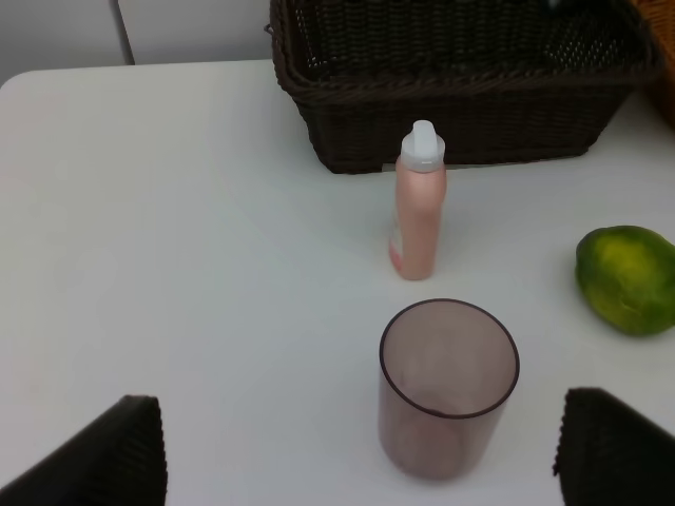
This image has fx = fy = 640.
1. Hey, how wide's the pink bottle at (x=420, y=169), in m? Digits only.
0.032
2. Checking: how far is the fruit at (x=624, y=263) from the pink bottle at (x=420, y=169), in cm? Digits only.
14.5
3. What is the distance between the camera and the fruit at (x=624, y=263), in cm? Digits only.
41.4
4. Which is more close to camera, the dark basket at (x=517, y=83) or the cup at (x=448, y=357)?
cup
